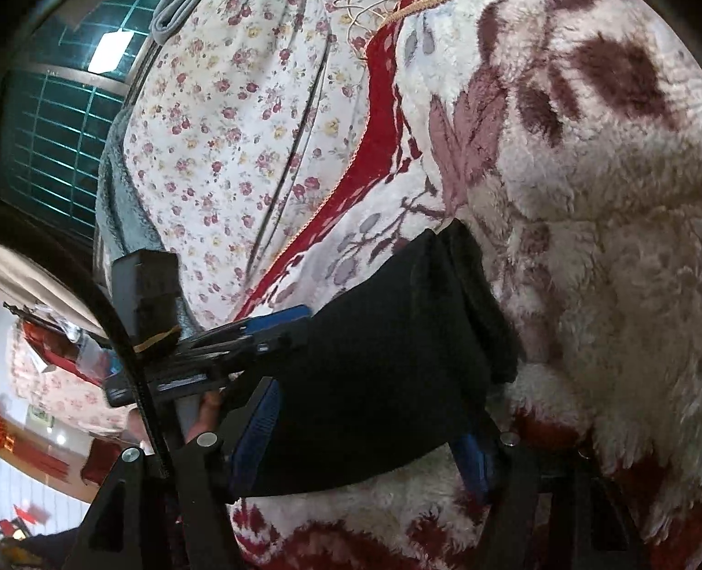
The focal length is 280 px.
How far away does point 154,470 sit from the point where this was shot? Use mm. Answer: Point 154,470 sits about 56 millimeters away.
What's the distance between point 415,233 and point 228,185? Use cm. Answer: It's about 43.4 centimeters.
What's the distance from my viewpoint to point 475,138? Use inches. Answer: I'd say 4.1 inches.
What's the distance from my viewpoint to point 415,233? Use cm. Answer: Its depth is about 19.9 centimeters.
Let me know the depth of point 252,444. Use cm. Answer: 7.9 centimeters.
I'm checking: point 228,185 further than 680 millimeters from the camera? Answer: No.
